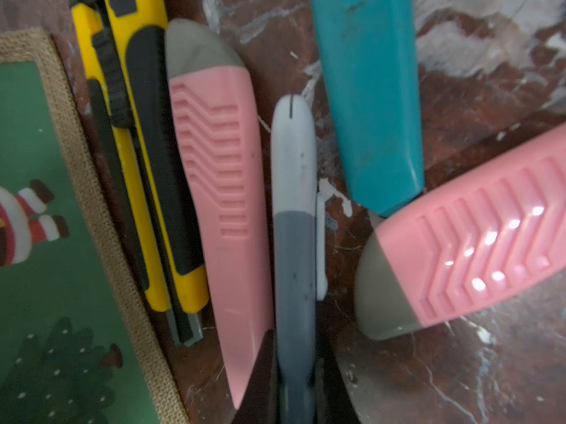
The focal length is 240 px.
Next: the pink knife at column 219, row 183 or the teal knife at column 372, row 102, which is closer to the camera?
The teal knife is closer to the camera.
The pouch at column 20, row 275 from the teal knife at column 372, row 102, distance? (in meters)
Best guess: 0.168 m.
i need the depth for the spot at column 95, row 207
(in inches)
About 5.3 in from the camera.
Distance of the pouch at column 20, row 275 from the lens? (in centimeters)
Approximately 12.2 cm.
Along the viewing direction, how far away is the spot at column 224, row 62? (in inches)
Its depth is about 3.2 in.
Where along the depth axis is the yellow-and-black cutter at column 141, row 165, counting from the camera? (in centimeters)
Close to 10.7 cm.
